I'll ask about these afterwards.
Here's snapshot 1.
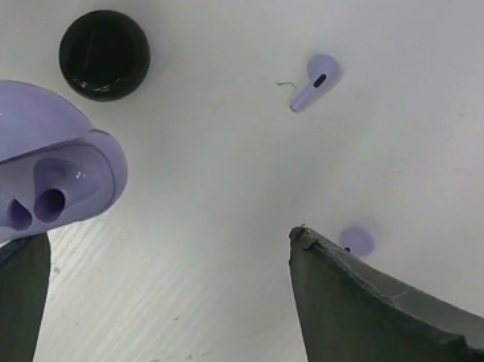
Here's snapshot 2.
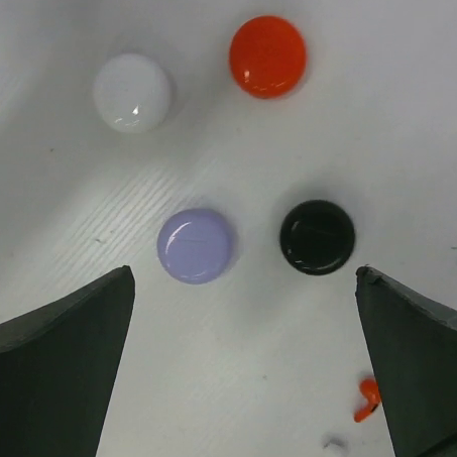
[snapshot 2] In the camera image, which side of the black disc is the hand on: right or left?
left
